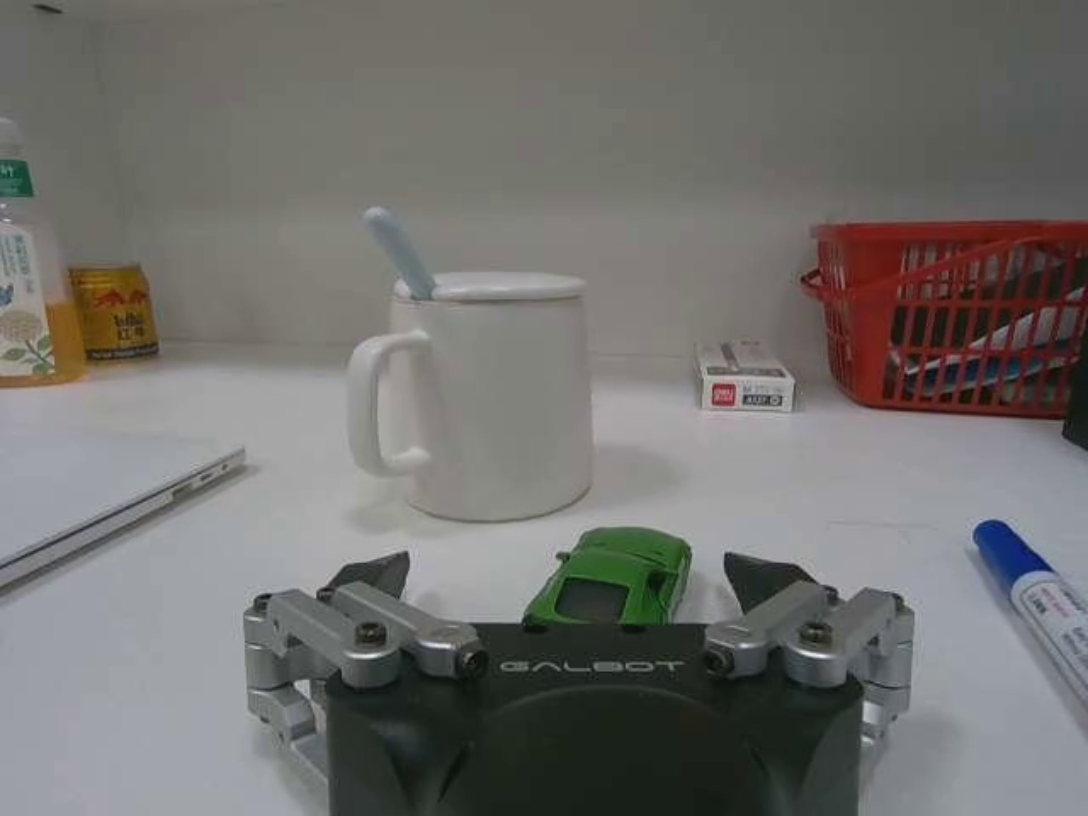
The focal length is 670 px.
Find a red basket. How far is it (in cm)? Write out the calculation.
Location: (961, 317)
Edge pixels: (946, 223), (946, 412)
Span in pixels = 412 − 223 = 189 px
Physical span ≈ 11.6 cm
Distance from the camera = focal length × physical span / span in pixels = 670 × 11.6 / 189 = 41.1 cm
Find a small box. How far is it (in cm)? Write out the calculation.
Location: (743, 374)
Edge pixels: (699, 376), (793, 376)
Span in pixels = 793 − 699 = 94 px
Physical span ≈ 5.8 cm
Distance from the camera = focal length × physical span / span in pixels = 670 × 5.8 / 94 = 41.3 cm
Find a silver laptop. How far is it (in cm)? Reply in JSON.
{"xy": [101, 492], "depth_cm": 27.8}
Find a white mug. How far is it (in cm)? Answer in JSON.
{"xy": [485, 395], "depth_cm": 25.6}
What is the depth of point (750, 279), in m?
0.576
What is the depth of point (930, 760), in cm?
14.9
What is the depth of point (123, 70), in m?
0.677
